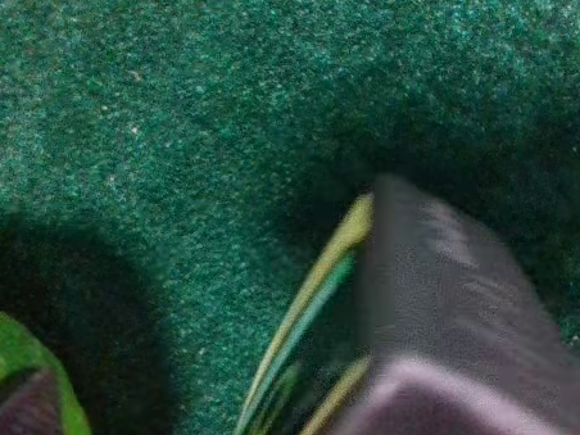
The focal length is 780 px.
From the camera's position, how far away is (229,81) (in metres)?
0.167

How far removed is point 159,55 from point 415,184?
61mm

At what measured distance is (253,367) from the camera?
172 millimetres

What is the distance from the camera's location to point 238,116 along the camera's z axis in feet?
0.549

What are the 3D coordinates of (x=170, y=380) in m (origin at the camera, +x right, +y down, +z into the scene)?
(-0.026, 0.036, 0.172)

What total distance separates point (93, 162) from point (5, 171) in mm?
19

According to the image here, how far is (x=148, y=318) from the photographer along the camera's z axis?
17.2 cm

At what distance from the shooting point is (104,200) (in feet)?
0.559

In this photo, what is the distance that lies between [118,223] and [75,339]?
0.089ft

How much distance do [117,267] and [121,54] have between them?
4.6 cm

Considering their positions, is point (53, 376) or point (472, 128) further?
point (472, 128)

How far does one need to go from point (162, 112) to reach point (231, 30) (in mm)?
23

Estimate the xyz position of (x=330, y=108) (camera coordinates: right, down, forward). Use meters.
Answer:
(0.009, -0.023, 0.166)

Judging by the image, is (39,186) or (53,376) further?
(39,186)

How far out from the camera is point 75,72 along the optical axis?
0.554 ft

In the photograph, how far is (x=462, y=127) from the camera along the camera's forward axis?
0.538 feet

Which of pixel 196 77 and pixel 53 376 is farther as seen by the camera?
pixel 196 77

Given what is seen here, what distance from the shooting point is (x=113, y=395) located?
173 millimetres

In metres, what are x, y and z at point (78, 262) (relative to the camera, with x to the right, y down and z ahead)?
(-0.046, 0.010, 0.172)

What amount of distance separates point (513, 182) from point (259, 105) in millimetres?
57

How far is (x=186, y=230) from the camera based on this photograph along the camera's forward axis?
0.170 meters
